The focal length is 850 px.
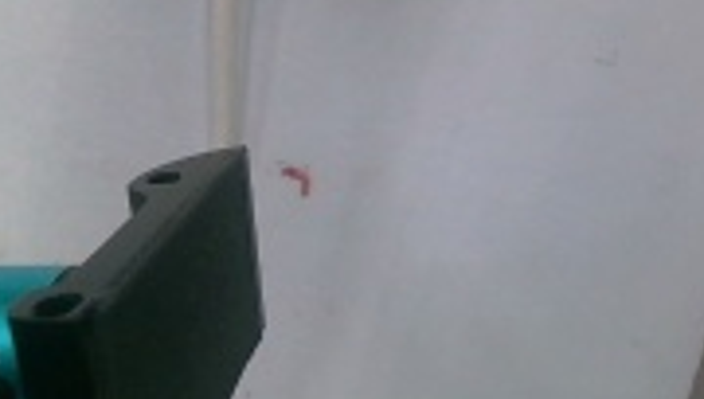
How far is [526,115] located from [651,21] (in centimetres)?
4.8

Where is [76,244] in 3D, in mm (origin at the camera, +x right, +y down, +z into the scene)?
(-84, 14, 281)

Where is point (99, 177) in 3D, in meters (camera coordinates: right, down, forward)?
(-0.076, -0.007, 0.275)

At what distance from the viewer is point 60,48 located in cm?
26.5

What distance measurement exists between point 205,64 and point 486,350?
128 millimetres

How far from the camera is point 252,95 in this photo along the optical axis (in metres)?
0.265

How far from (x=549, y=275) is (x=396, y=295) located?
1.99 inches

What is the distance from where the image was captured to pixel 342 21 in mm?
257

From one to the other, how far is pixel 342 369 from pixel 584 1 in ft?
0.468

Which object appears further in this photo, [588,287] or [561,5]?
[588,287]

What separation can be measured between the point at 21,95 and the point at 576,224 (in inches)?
6.85

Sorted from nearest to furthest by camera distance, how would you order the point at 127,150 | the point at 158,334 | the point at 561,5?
the point at 158,334 < the point at 561,5 < the point at 127,150

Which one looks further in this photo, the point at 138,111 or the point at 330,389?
the point at 330,389

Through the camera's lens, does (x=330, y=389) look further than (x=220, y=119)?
Yes

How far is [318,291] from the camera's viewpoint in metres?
0.281

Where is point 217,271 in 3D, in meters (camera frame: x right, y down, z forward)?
(-0.015, 0.008, 0.099)

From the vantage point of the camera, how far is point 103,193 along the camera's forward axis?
27.6 centimetres

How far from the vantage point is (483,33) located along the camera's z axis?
0.838 feet

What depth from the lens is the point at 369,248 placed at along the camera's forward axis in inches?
10.85

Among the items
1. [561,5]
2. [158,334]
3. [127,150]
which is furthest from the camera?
[127,150]

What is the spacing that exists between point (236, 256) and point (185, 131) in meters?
0.169

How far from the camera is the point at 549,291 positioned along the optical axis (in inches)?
10.86

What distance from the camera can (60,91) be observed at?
268mm
